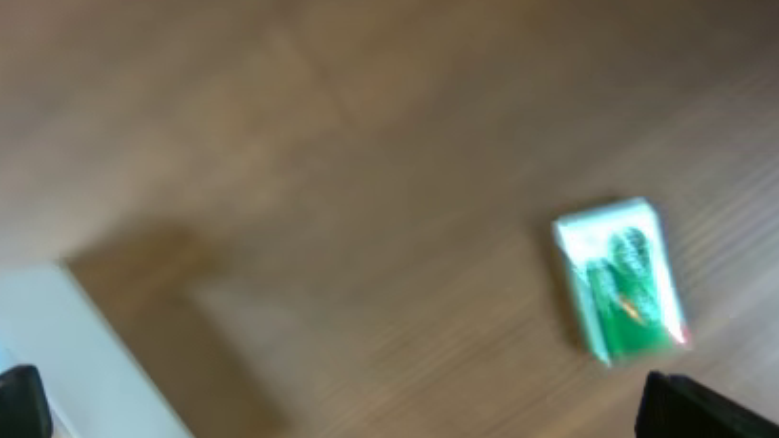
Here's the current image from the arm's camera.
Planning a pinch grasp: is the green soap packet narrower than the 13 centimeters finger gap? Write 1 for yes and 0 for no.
1
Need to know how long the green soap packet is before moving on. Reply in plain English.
My estimate is 9 centimeters.
